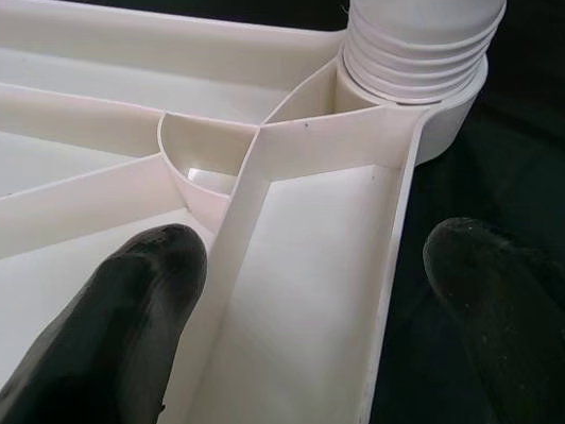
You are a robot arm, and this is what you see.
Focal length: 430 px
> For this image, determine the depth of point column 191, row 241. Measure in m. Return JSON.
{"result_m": 0.097}
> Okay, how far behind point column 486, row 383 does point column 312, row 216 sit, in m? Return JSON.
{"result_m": 0.090}
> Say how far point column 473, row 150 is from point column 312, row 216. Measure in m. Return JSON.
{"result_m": 0.074}
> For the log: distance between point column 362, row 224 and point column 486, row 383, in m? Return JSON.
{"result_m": 0.090}
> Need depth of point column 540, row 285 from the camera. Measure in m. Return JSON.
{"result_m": 0.067}
